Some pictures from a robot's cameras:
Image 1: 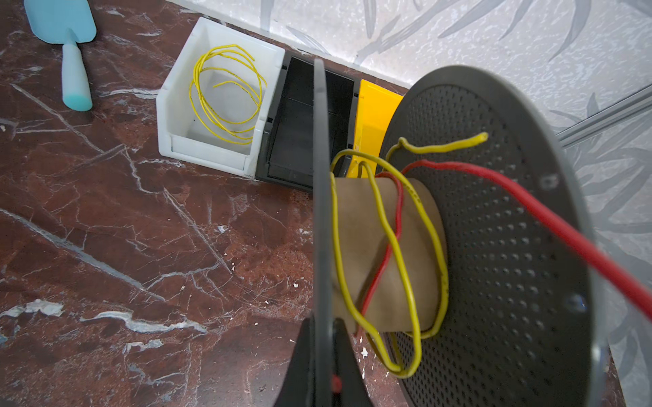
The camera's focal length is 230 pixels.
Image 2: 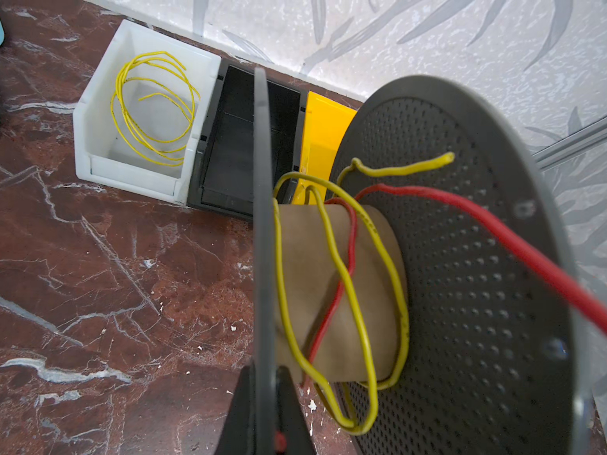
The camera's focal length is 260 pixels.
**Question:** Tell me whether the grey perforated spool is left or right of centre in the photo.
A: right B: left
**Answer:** A

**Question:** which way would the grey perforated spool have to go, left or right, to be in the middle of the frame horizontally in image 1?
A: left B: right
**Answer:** A

